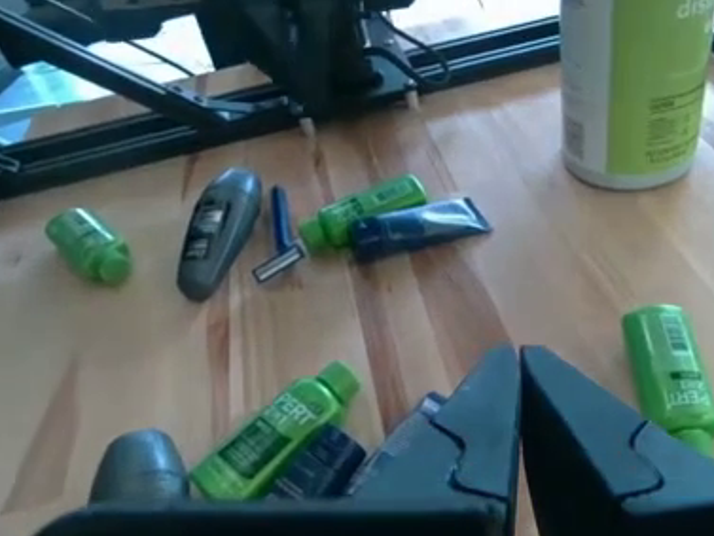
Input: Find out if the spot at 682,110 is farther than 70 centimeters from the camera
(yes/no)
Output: No
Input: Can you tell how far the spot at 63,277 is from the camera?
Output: 51.9 centimeters
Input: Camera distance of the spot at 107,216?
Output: 57.3 centimeters
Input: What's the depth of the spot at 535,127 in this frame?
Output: 53.0 centimeters
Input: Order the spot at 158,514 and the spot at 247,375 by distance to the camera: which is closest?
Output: The spot at 158,514
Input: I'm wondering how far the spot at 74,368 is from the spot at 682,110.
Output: 44.8 centimeters
